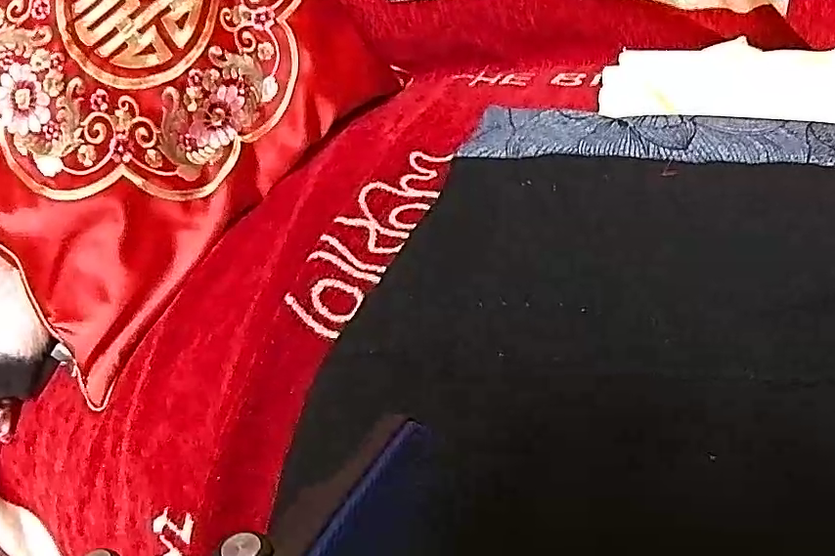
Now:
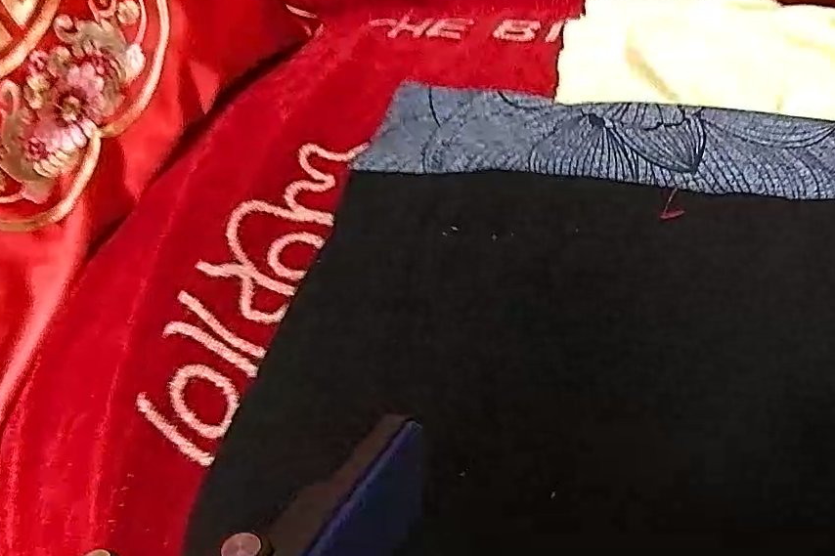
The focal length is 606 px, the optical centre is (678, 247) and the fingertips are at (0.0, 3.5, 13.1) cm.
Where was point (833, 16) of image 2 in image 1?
[801, 54]
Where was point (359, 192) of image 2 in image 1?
[459, 172]
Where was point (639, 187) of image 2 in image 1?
[650, 161]
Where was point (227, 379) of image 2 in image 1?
[355, 288]
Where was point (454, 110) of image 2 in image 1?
[526, 121]
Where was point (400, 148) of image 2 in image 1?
[489, 142]
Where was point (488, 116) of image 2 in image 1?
[550, 124]
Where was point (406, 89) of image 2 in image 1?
[491, 110]
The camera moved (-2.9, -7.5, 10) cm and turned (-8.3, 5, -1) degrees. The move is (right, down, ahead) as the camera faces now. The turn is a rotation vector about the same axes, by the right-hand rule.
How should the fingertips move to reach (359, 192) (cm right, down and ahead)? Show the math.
Same point in image 1: (459, 172)
Lens distortion: large, but it mostly cancels out here
Corrected for the turn = (459, 172) rotated by (8.3, -5, 1) degrees = (391, 71)
Disparity in y = 71 − 192 = -121 px
Pixels from centre = 71 − 247 = -176 px
Depth = (focal length × move down − pixels from centre × move ahead) ÷ disparity = (606 × (-7.5) − (-176) × 10) ÷ (-121) = (-4545 − (-1760)) ÷ (-121) = -2785 ÷ (-121) = 23.0 cm
Right of the camera ≈ -13.5 cm
Down from the camera ≈ -2.3 cm
Offset = (right, down, depth) − fingertips = (-13.5, -2.3, 23.0) − (0.0, 3.5, 13.1) = (-13.5, -5.8, 9.9) cm
Between the fingers? no
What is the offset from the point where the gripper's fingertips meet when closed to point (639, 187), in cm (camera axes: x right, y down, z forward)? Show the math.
Same point in image 1: (650, 161)
Lens distortion: small
Corrected for the turn = (650, 161) rotated by (8.3, -5, 1) degrees = (597, 67)
Disparity in y = 67 − 187 = -120 px
Pixels from centre = 67 − 247 = -180 px
Depth = (focal length × move down − pixels from centre × move ahead) ÷ disparity = (606 × (-7.5) − (-180) × 10) ÷ (-120) = (-4545 − (-1800)) ÷ (-120) = -2745 ÷ (-120) = 22.9 cm
Right of the camera = (x − centre x) × depth ÷ focal length = (639 − 678) × 22.9 ÷ 606 = -1.5 cm
Down from the camera = (y − centre y) × depth ÷ focal length = (187 − 247) × 22.9 ÷ 606 = -2.3 cm
Offset = (right, down, depth) − fingertips = (-1.5, -2.3, 22.9) − (0.0, 3.5, 13.1) = (-1.5, -5.8, 9.8) cm
Between the fingers? no
